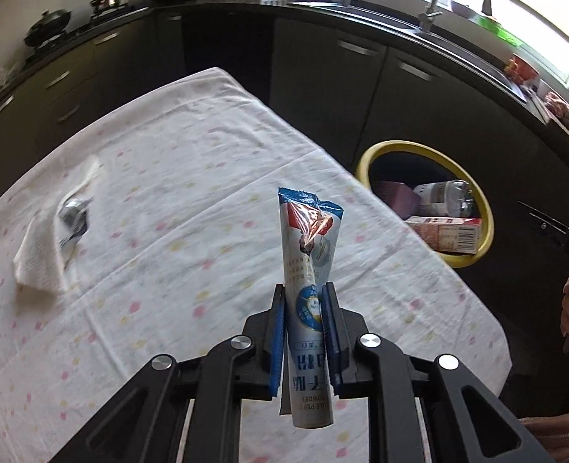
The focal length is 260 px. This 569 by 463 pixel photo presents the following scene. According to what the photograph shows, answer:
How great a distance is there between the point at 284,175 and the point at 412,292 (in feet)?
0.54

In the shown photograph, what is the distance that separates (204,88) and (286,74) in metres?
0.58

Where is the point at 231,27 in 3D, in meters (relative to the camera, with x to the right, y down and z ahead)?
(-0.220, -0.789, 0.752)

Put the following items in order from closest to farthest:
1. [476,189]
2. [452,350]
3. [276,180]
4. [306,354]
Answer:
[306,354]
[452,350]
[276,180]
[476,189]

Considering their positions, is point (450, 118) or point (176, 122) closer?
point (176, 122)

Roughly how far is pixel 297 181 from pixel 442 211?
24.4cm

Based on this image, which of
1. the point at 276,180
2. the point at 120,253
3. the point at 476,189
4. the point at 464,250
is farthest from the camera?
the point at 476,189

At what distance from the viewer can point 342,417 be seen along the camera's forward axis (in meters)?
0.14

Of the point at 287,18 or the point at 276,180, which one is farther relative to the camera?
the point at 287,18

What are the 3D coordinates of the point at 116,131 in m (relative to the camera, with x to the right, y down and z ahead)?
(-0.228, -0.133, 0.274)

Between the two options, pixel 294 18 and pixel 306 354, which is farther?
pixel 294 18

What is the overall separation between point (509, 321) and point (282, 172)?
1.26 m

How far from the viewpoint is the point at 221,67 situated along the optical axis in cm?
94.3

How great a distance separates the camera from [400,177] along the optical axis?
1.400ft

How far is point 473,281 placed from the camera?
2.714ft

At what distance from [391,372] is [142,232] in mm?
220

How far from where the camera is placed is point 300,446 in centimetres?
12.6

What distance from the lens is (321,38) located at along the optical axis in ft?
2.00

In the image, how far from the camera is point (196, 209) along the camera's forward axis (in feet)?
0.74

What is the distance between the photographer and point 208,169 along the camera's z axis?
9.99 inches

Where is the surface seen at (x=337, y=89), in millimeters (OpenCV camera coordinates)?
(161, -449, 712)

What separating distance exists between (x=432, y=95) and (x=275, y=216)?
606 millimetres

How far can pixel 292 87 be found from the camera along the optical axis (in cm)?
81.3
